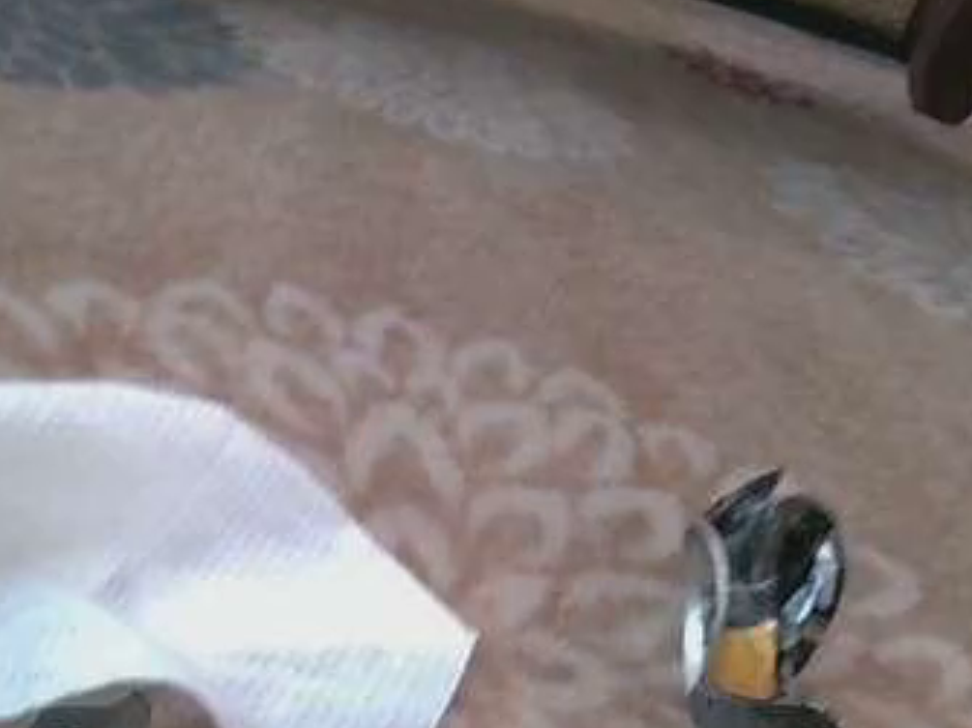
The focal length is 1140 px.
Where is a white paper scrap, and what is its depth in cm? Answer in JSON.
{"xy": [36, 543], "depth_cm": 29.6}
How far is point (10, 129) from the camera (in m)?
0.56
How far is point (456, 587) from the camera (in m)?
0.35
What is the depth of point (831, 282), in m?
0.72
